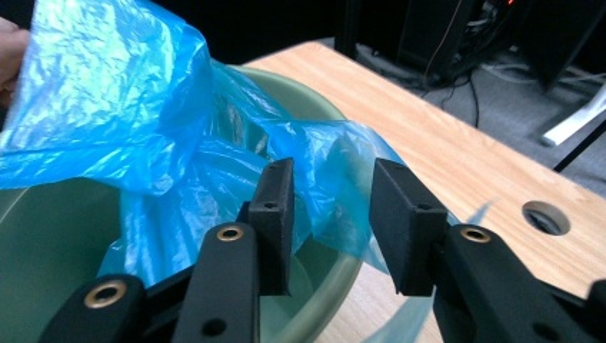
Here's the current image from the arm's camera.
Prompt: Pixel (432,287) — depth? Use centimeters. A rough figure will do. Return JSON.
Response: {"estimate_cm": 8}

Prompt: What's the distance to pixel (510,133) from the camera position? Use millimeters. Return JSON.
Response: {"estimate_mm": 1395}

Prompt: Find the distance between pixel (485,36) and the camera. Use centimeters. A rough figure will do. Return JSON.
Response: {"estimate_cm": 166}

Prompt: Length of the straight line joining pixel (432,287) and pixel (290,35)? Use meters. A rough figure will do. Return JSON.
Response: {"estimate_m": 1.53}

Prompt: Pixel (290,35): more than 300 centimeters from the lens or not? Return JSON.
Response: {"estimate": false}

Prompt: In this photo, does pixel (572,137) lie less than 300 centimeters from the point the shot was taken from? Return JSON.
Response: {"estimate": true}

